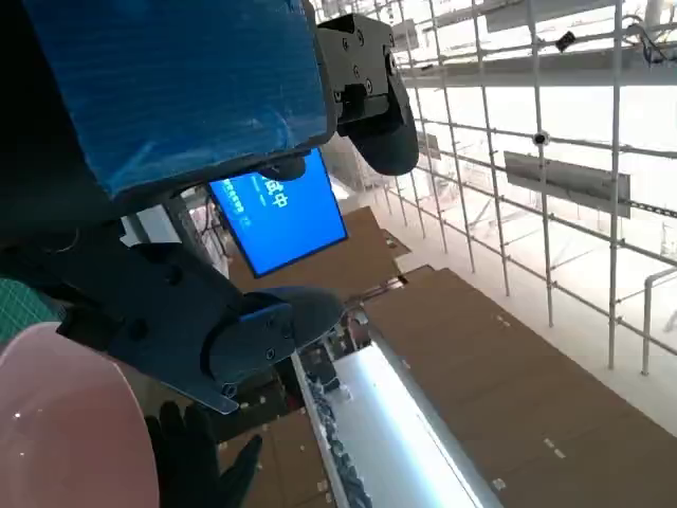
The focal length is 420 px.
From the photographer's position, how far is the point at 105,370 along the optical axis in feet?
1.17
